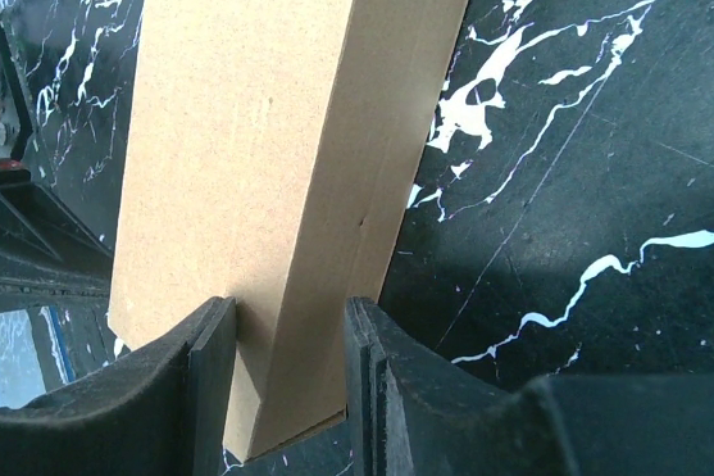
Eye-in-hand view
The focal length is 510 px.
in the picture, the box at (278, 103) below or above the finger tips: above
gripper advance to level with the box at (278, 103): 1.1 in
